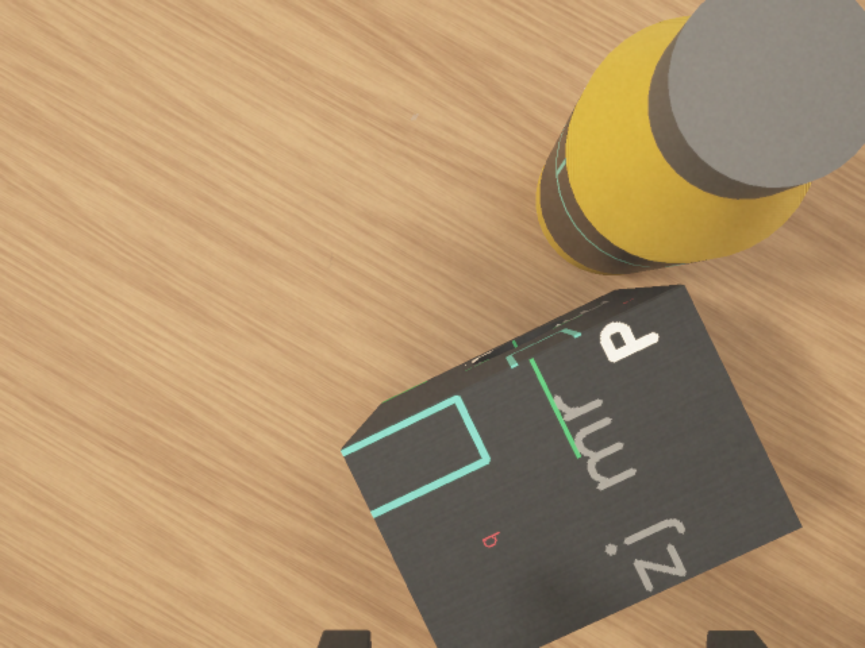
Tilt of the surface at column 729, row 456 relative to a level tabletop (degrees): 0
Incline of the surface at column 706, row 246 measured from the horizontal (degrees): 69
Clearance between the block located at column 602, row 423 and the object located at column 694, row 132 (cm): 0.4
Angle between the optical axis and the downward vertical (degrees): 3
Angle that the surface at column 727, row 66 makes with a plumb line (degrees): 90
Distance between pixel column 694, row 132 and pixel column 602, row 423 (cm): 7.3
